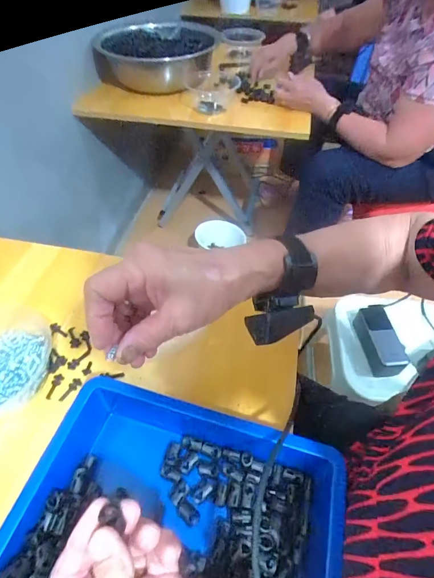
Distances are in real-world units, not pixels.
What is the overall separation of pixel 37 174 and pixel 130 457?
1.06m

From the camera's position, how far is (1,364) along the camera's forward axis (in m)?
0.38

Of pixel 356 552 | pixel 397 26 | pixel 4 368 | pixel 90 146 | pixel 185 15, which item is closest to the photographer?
pixel 356 552

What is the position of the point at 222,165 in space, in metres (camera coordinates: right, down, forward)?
(0.028, -0.587, 1.619)

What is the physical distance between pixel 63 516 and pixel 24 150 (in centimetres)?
108.9

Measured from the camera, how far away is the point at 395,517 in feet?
0.74

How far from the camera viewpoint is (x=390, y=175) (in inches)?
32.86

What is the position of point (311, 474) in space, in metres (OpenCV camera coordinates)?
(0.088, 0.174, 0.319)

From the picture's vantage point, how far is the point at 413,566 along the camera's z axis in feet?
0.67

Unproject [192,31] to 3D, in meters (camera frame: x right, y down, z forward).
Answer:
(-0.069, -0.739, 0.975)

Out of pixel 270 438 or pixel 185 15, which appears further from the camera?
pixel 185 15

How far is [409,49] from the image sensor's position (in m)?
0.71

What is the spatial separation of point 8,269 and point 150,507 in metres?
0.41

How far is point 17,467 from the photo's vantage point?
34.6 centimetres

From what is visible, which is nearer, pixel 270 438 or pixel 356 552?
pixel 356 552

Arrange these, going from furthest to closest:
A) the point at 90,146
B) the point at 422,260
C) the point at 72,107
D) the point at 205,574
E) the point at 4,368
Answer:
the point at 90,146 → the point at 72,107 → the point at 4,368 → the point at 422,260 → the point at 205,574

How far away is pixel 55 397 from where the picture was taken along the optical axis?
38.3cm

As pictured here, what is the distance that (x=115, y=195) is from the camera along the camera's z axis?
121.6cm

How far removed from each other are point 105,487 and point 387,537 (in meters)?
0.24

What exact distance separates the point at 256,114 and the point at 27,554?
0.93 metres

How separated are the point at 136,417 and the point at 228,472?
0.11 m

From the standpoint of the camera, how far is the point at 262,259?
28.9 centimetres

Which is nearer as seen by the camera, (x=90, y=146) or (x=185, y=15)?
(x=90, y=146)
